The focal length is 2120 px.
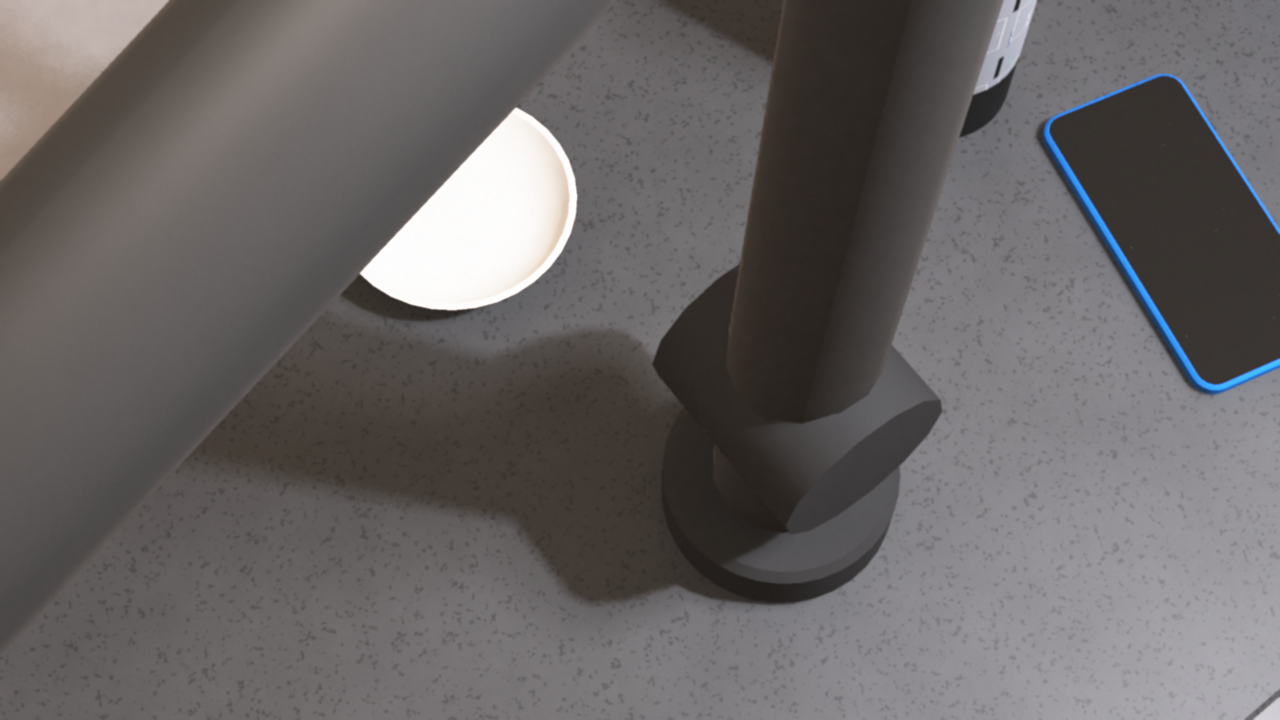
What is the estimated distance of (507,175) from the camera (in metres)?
1.025

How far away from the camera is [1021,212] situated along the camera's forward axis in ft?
3.358

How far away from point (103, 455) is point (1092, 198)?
0.710 meters

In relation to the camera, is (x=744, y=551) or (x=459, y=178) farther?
(x=459, y=178)

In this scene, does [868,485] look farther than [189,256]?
Yes

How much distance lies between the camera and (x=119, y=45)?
2115 mm

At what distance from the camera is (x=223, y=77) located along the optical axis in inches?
14.94

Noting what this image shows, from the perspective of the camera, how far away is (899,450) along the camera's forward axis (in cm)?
85.2

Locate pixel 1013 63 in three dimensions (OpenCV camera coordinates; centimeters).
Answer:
(17.8, -14.1, 100.6)

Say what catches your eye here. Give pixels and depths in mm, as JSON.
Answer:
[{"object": "phone", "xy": [1178, 226], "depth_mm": 1012}]

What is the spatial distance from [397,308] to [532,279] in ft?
0.225

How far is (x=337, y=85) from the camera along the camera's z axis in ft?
1.245

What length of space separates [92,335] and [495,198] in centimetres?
64.4

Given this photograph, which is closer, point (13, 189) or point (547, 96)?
point (13, 189)

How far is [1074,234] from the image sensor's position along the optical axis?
1.019 m

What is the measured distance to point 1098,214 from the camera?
1.014 meters

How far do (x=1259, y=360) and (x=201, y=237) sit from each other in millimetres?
705

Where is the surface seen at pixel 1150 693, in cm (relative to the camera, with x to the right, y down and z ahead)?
(22.3, 14.6, 92.5)
